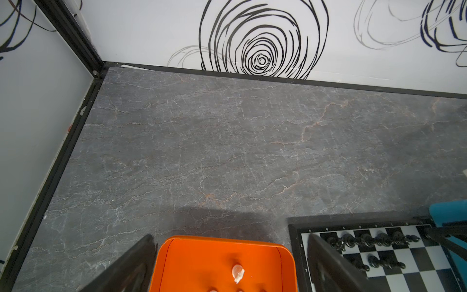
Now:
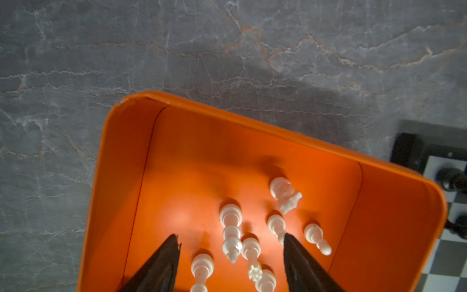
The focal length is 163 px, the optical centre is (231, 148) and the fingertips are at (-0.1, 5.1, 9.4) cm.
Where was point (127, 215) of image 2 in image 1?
out of view
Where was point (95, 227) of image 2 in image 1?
out of view
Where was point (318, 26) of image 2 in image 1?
[237, 187]
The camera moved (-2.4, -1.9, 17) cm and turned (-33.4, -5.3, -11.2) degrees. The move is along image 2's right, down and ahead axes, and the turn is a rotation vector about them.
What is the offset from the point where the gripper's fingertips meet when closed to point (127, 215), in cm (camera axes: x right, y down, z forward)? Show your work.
Match in image 1: out of view, so can't triangulate
Depth by eye ≈ 12.4 cm
Right of the camera ≈ -7.9 cm
Down from the camera ≈ 4.7 cm
Offset = (right, down, depth) - fingertips = (-7.9, 4.7, 12.4) - (-0.1, 5.1, 9.4) = (-7.8, -0.4, 3.0) cm
Is that point where the fingertips would close? no
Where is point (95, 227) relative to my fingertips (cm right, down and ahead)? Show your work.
Match in image 1: out of view, so can't triangulate
Depth by eye ≈ 8.4 cm
Right of the camera ≈ -7.1 cm
Down from the camera ≈ 3.8 cm
Offset = (right, down, depth) - fingertips = (-7.1, 3.8, 8.4) - (-0.1, 5.1, 9.4) = (-7.0, -1.3, -1.0) cm
Is that point where the fingertips would close? no
